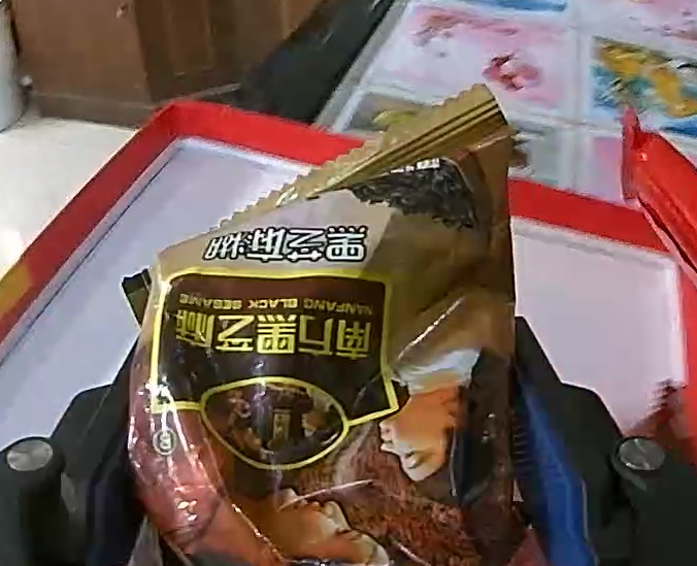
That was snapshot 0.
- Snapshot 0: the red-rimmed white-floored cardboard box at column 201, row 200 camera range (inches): 11.4
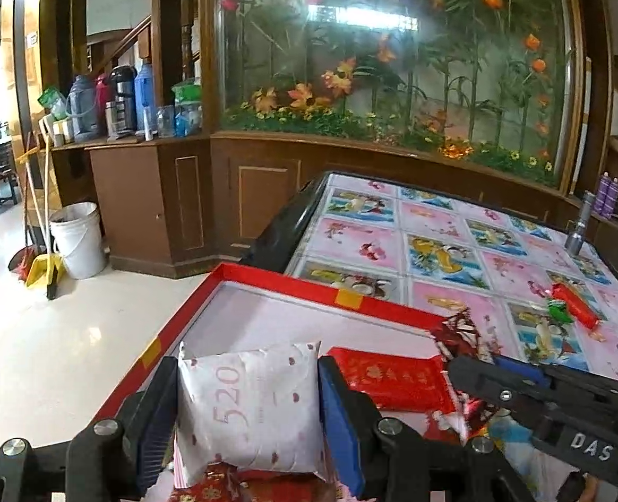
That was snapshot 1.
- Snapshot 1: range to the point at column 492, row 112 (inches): 50.8
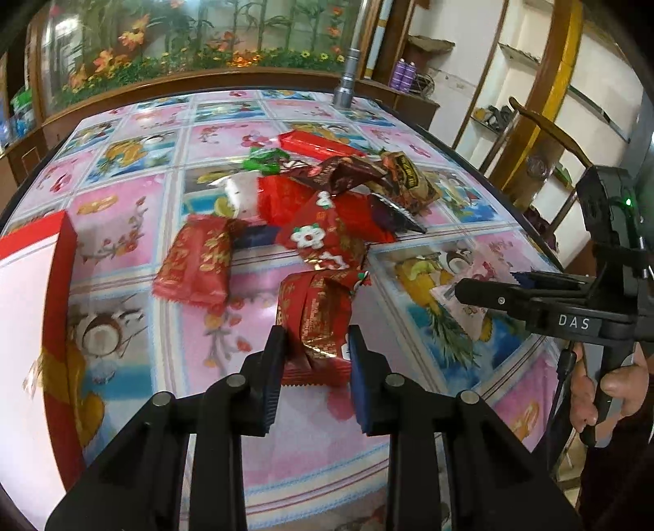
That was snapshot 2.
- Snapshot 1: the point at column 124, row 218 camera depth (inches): 58.4
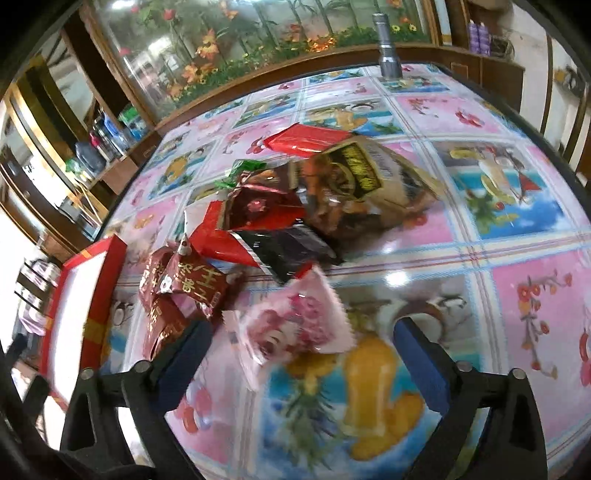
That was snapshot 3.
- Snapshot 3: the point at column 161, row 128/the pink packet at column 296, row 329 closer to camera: pink packet at column 296, row 329
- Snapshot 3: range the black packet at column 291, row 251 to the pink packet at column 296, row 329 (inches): 1.7
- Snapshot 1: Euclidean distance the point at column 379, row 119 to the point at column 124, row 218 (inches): 52.8
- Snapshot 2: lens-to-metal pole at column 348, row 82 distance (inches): 18.0
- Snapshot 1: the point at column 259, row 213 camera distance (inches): 61.2
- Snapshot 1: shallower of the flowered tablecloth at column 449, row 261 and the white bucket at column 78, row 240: flowered tablecloth
